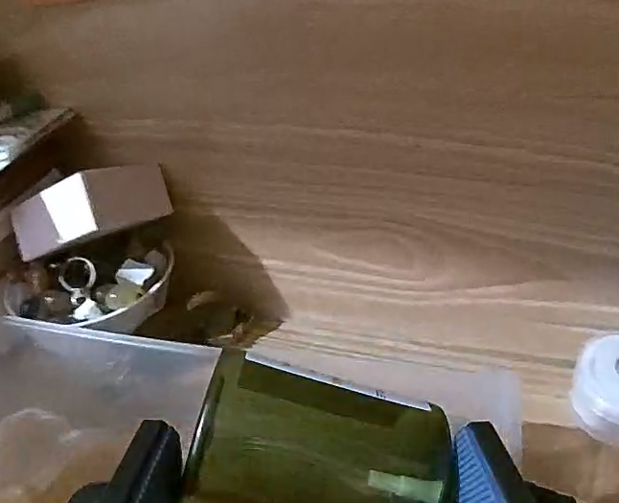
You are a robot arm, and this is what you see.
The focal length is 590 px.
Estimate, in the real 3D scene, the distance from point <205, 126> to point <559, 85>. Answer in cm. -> approximately 19.3 centimeters
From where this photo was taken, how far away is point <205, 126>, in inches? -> approximately 13.1 inches
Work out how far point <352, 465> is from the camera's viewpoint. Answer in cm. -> approximately 10.2 centimeters
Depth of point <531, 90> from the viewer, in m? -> approximately 0.262 meters
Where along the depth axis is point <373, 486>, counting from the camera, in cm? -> approximately 10.1 centimeters
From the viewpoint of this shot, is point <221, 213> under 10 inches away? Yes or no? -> no
